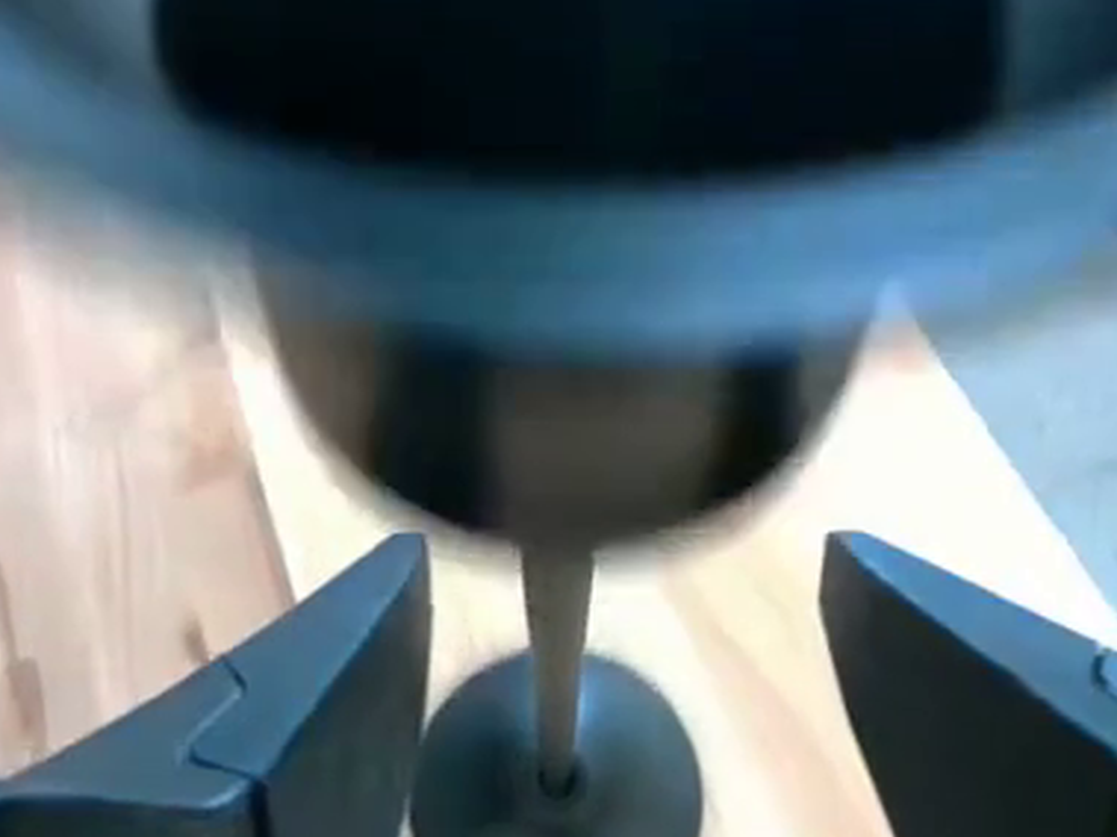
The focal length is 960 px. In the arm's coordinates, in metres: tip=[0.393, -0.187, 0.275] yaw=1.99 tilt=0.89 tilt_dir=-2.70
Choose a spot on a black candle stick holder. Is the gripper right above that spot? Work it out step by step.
Black candle stick holder: at (561, 779)
Going straight down, the gripper lands at: (617, 780)
Error right in the picture ≈ -0.013 m
Error up in the picture ≈ -0.002 m
Picture right, in the arm's axes = (cos(yaw), sin(yaw)) = (cos(1.99), sin(1.99)) = (-0.407, 0.913)
Picture up, in the arm's axes = (-sin(yaw), cos(yaw)) = (-0.913, -0.407)
Move = error right × picture right + error up × picture up = -0.013 × (-0.407, 0.913) + (-0.002) × (-0.913, -0.407) = (0.007, -0.011) m
New position = tip + move = (0.393, -0.187) + (0.007, -0.011) = (0.400, -0.198) m
Distance to move = √(0.007² + (-0.011)²) = 0.013 m
Lined up (within 0.02 m)? 0.013 < 0.02, so yes
